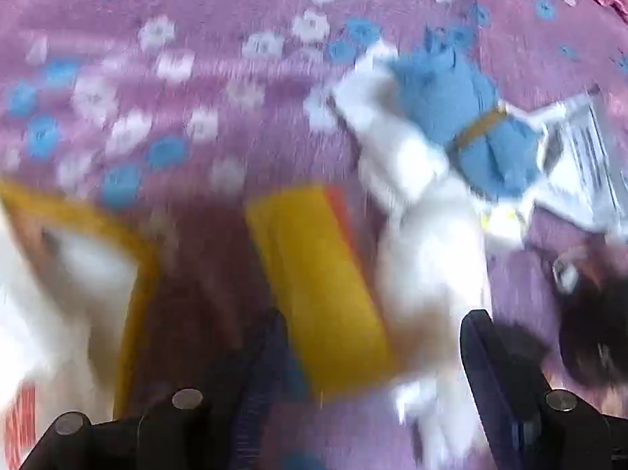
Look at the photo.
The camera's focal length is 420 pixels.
Which half of the photo should I crop off to remove the part of the white soft cloth located at (435, 255), right or left? right
Suppose two grippers wait at opposite side edges of the image. Which one, left or right, has the longer reach to the white soft cloth located at (435, 255)? left
Suppose another picture is butted against this photo's left edge. Is the yellow-rimmed tray located at (133, 255) nearer that shared border than the opposite edge? yes
To slide the yellow-rimmed tray located at (133, 255) away from the centre of the photo, which side of it should you push on, left or right? right
